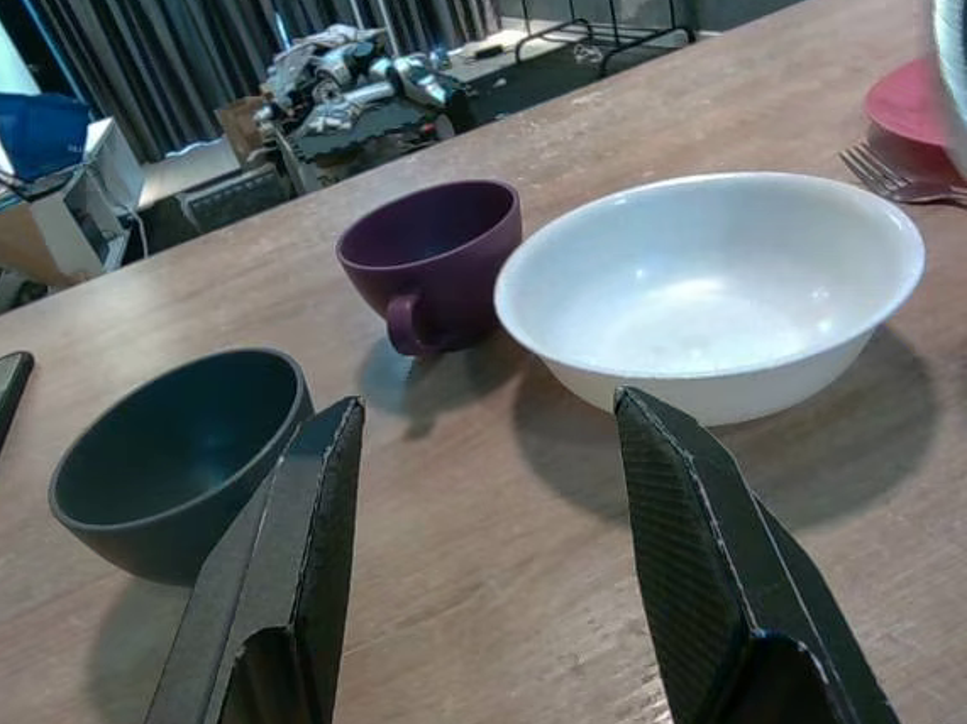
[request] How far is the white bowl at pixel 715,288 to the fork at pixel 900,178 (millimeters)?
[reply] They're about 142mm apart.
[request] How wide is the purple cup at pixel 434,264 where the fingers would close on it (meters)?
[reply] Roughly 0.082m.
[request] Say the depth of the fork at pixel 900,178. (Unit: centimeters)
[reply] It's roughly 36.7cm from the lens.
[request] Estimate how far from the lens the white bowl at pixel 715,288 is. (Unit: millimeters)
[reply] The depth is 319mm.
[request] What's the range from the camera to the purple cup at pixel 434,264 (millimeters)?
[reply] Its depth is about 311mm.
